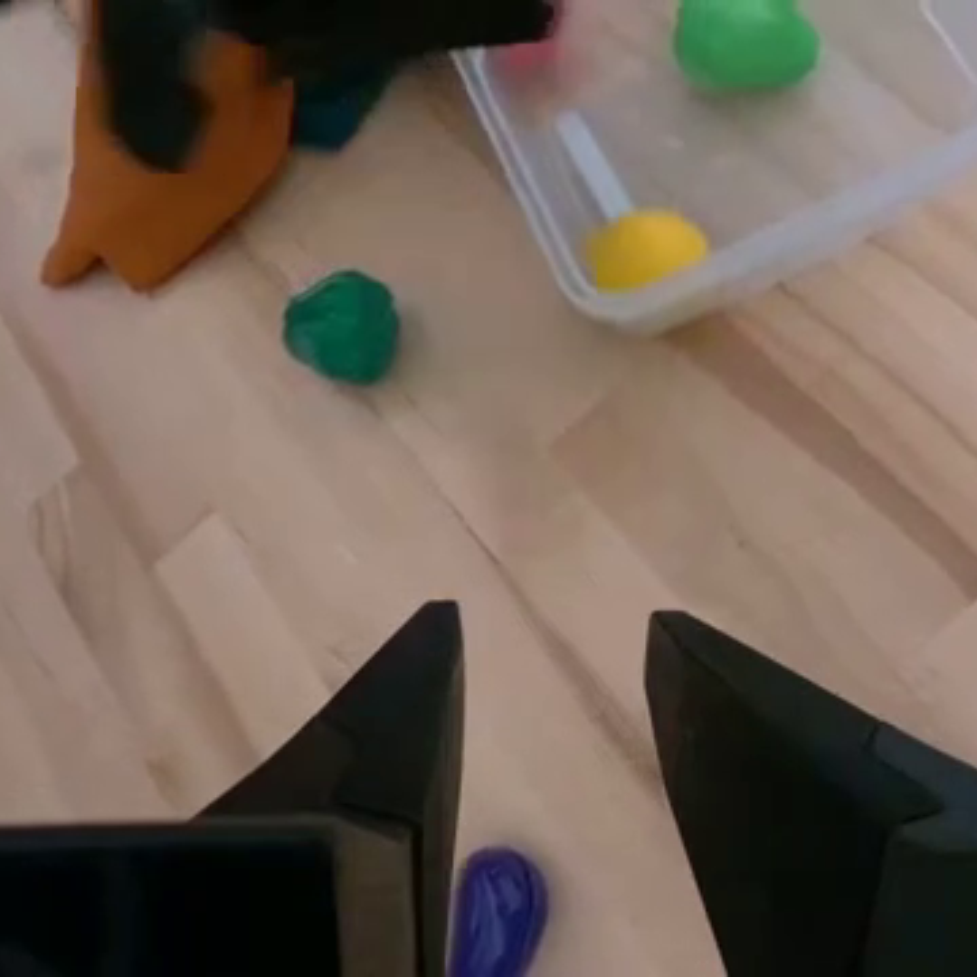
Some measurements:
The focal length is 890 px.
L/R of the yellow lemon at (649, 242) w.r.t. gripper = Right.
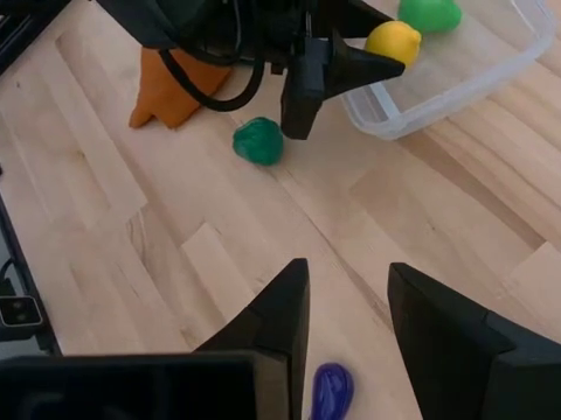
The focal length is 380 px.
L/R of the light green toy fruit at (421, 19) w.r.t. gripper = Right.
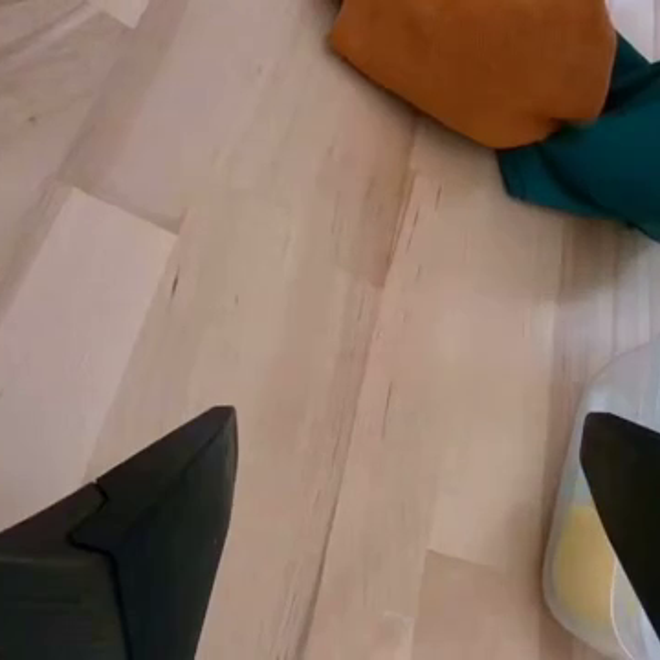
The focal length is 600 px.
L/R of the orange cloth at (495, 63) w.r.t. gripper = Right.
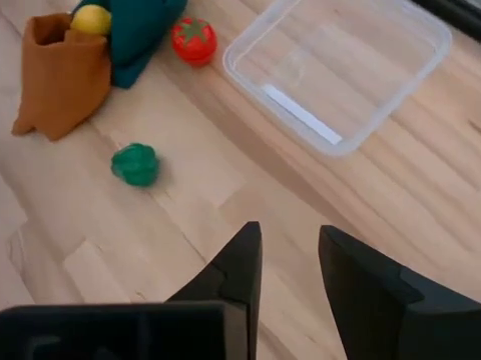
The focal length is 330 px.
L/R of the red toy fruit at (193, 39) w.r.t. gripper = Left.
